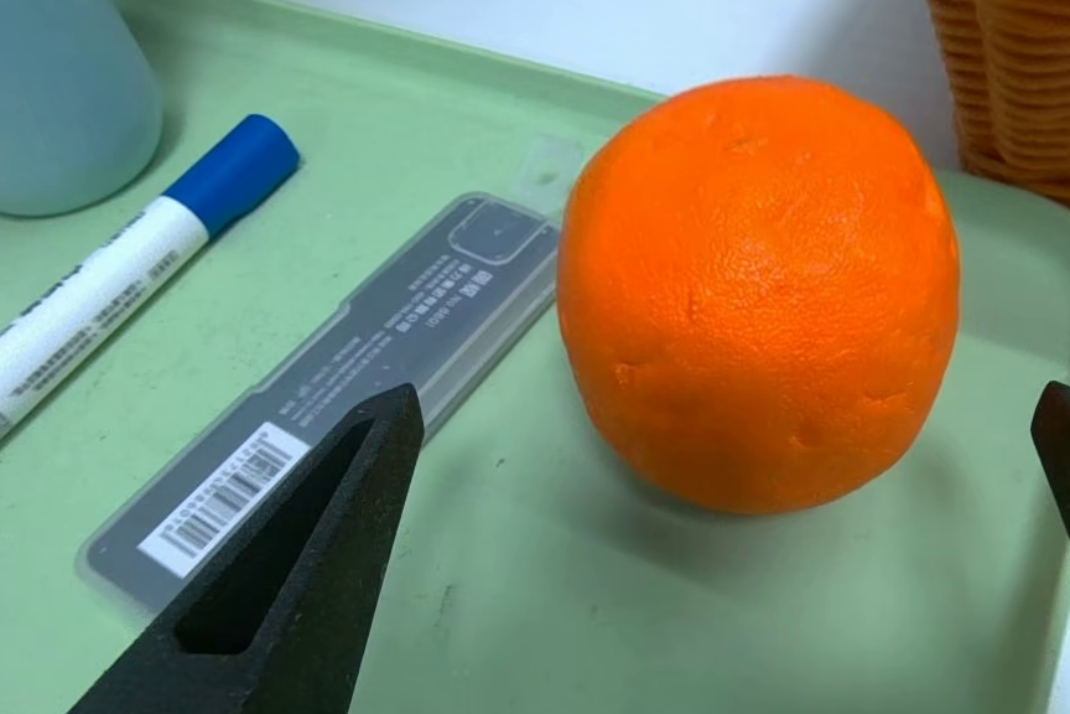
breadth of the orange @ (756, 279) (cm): 6.5
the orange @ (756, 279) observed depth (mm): 116
